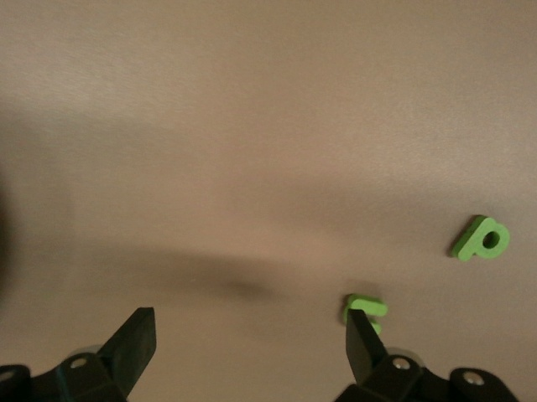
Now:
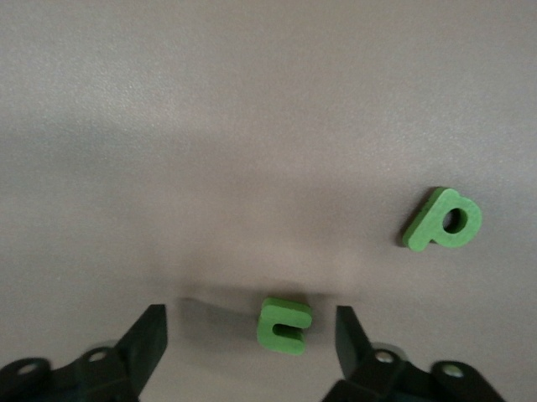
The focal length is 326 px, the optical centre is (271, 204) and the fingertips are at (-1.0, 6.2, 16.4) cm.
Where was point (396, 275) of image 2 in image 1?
[447, 276]
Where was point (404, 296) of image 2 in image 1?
[452, 292]
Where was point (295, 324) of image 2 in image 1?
[375, 312]
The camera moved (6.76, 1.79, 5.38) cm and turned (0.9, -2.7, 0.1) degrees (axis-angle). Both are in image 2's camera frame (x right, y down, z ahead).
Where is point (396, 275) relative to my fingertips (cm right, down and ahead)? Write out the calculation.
In image 1: (447, 276)
Lens distortion: small
Without the rotation = (447, 276) rotated by (-0.9, 2.7, -0.1) degrees = (468, 283)
Parallax in x = 468 − 396 = 72 px
Pixels from centre = 468 − 271 = 197 px
Depth = (focal length × move right − pixels from centre × move ahead) ÷ parallax = (326 × 6.76 − 197 × 5.38) ÷ 72 = (2203.76 − 1059.86) ÷ 72 = 1143.9 ÷ 72 = 15.9 cm
Right of the camera = (x − centre x) × depth ÷ focal length = (396 − 271) × 15.9 ÷ 326 = 6.1 cm
Down from the camera = (y − centre y) × depth ÷ focal length = (275 − 204) × 15.9 ÷ 326 = 3.5 cm
From the fingertips = (right, down, depth) − fingertips = (6.1, 3.5, 15.9) − (-1.0, 6.2, 16.4) = (7.1, -2.7, -0.5) cm
Between the fingers? no
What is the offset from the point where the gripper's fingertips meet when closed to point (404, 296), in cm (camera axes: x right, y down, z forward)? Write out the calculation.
In image 1: (452, 292)
Lens distortion: small
Without the rotation = (452, 292) rotated by (-0.9, 2.7, -0.1) degrees = (474, 300)
Parallax in x = 474 − 404 = 70 px
Pixels from centre = 474 − 271 = 203 px
Depth = (focal length × move right − pixels from centre × move ahead) ÷ parallax = (326 × 6.76 − 203 × 5.38) ÷ 70 = (2203.76 − 1092.14) ÷ 70 = 1111.62 ÷ 70 = 15.9 cm
Right of the camera = (x − centre x) × depth ÷ focal length = (404 − 271) × 15.9 ÷ 326 = 6.5 cm
Down from the camera = (y − centre y) × depth ÷ focal length = (296 − 204) × 15.9 ÷ 326 = 4.5 cm
From the fingertips = (right, down, depth) − fingertips = (6.5, 4.5, 15.9) − (-1.0, 6.2, 16.4) = (7.5, -1.7, -0.5) cm
Between the fingers? no
